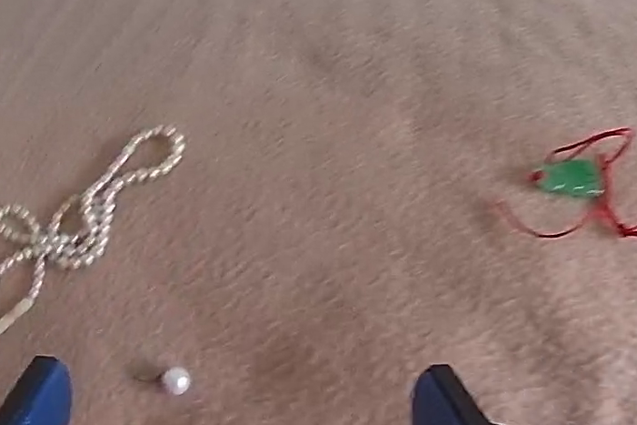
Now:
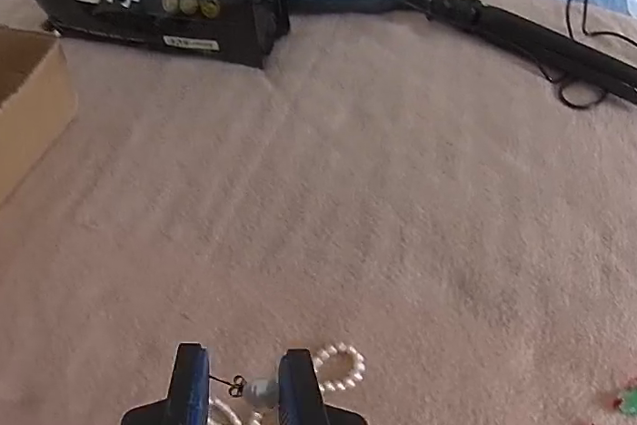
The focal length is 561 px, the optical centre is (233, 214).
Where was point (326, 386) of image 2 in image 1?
[138, 175]
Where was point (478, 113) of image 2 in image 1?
out of view
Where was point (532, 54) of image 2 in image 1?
out of view
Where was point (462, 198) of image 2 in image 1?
out of view
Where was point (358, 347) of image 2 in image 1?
[179, 128]
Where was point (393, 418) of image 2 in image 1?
[223, 203]
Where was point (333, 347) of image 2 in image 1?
[148, 131]
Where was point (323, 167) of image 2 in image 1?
out of view
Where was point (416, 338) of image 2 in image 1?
[254, 115]
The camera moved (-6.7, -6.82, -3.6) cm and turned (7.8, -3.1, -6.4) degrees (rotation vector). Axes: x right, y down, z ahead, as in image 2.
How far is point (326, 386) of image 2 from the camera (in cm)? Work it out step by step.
In image 1: (138, 175)
Lens distortion: too large to triangulate
Estimated depth ≈ 24.6 cm
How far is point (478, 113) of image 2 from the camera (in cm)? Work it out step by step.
In image 1: out of view, so can't triangulate
Estimated depth ≈ 37.4 cm
